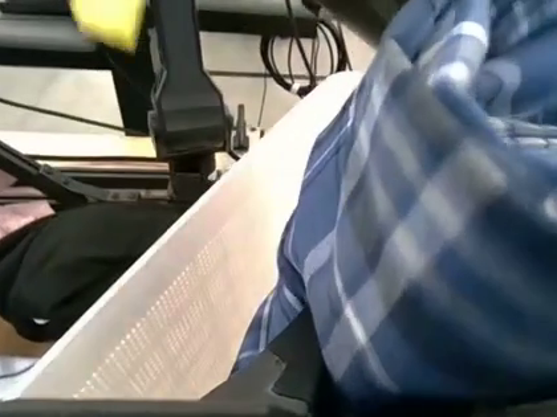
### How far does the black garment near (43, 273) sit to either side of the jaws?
left by 8.6 inches

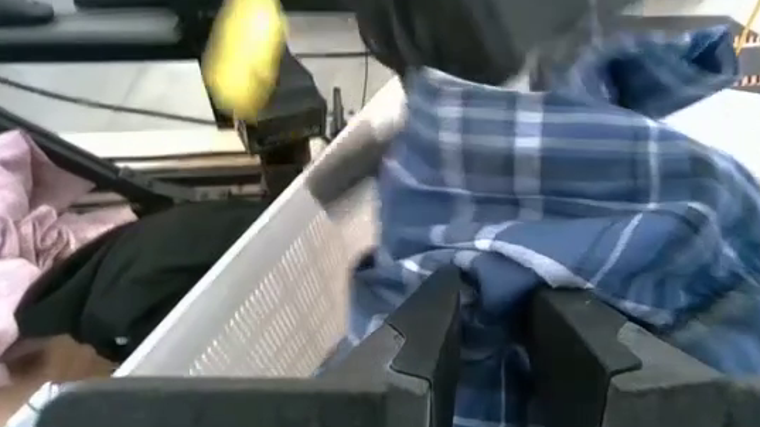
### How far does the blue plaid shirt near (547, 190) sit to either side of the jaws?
right by 0.5 inches

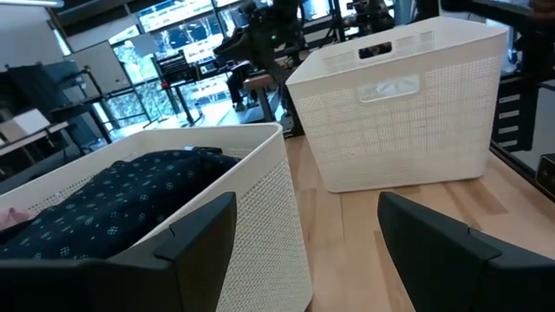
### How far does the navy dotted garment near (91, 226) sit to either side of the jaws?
left by 4.6 inches

